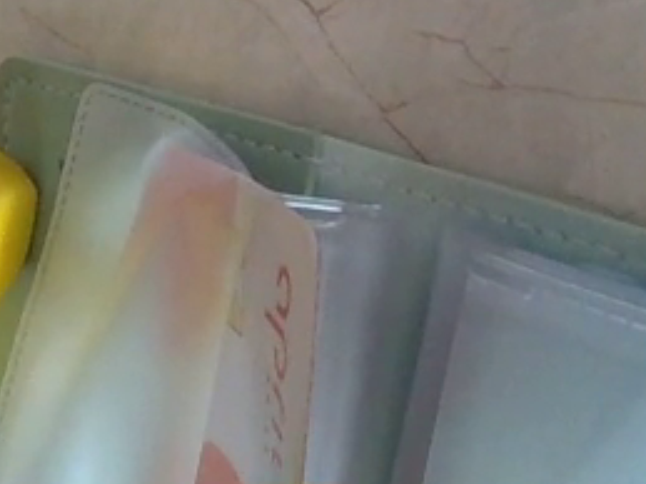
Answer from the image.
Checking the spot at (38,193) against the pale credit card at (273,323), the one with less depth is the pale credit card at (273,323).
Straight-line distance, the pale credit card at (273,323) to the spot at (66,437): 0.053 meters.
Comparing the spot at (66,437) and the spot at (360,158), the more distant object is the spot at (66,437).
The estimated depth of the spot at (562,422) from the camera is 0.110 meters.
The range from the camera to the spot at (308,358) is 0.096 meters.
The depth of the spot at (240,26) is 0.123 meters.
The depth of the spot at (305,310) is 0.098 meters.
